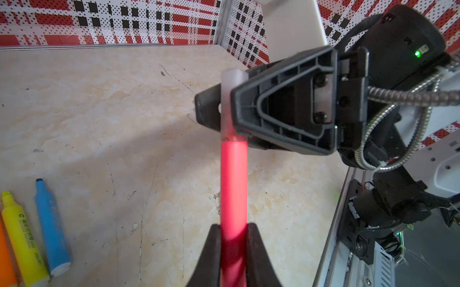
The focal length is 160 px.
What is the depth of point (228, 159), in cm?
8.5
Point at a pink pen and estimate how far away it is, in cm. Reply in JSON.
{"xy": [233, 145], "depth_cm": 8.5}
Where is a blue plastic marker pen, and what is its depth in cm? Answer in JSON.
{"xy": [58, 255], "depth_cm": 17.5}
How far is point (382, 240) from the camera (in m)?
0.35
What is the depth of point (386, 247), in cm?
34.5
